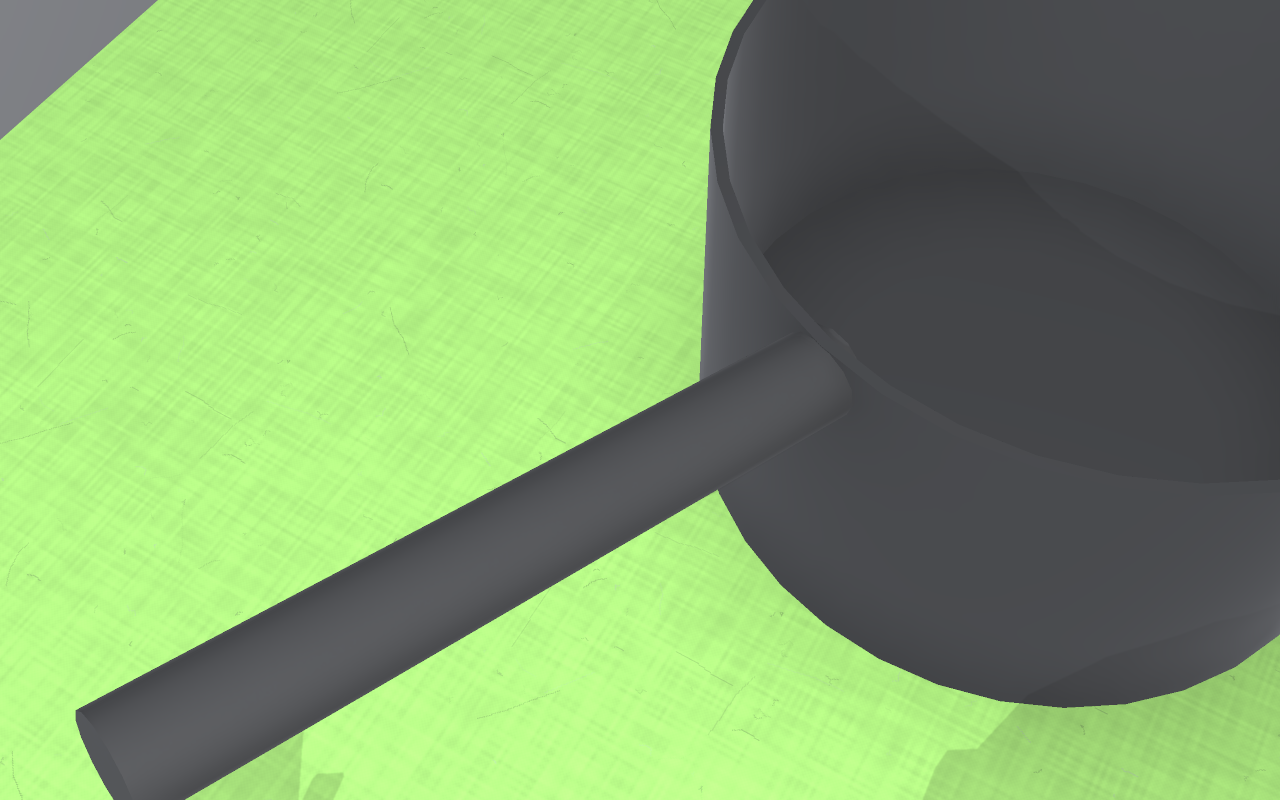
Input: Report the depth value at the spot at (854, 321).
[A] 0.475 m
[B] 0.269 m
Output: A
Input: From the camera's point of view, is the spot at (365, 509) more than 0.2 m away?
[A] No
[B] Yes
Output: B
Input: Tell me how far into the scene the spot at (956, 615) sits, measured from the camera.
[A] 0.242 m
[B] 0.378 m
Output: B
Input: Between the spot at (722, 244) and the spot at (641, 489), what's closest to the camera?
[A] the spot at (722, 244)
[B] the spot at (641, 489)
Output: B
